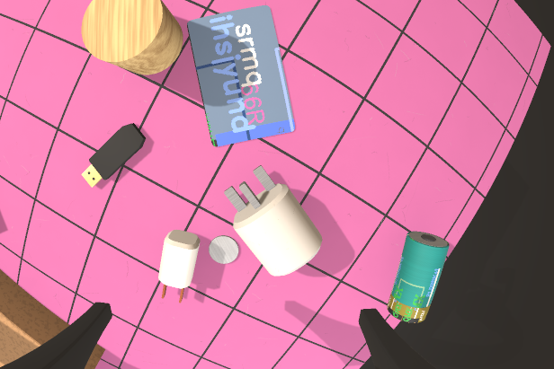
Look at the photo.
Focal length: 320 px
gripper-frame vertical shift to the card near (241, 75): Up: 10 centimeters
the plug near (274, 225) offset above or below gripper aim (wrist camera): Up: 2 centimeters
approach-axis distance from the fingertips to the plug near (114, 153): 9 centimeters
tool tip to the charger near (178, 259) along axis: 7 centimeters
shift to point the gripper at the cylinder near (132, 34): Left: 5 centimeters; up: 12 centimeters
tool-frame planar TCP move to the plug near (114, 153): Left: 8 centimeters; up: 5 centimeters
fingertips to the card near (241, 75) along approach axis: 10 centimeters
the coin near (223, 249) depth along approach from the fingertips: 10 centimeters
